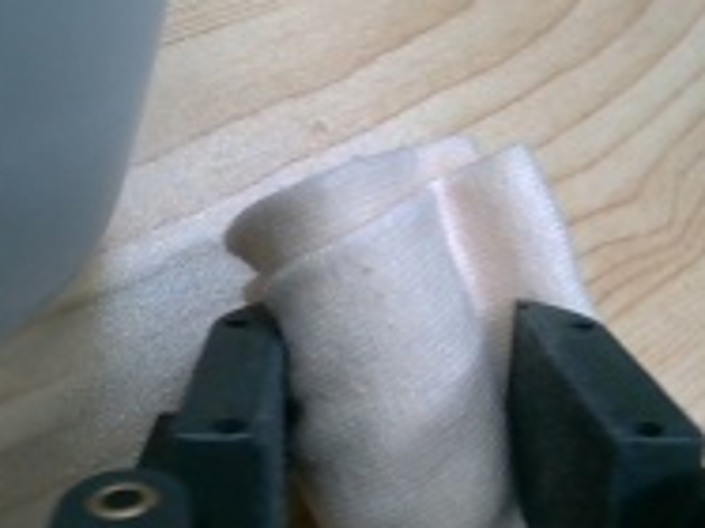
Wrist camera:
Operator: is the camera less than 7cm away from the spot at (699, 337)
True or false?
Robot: False
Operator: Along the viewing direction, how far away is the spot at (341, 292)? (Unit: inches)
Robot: 3.6in
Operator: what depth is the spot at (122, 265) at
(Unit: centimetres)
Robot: 12.2cm
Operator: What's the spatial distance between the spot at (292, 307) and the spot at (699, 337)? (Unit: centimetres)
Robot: 9.6cm
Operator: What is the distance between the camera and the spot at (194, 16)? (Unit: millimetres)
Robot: 152mm
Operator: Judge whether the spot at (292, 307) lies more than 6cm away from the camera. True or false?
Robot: True
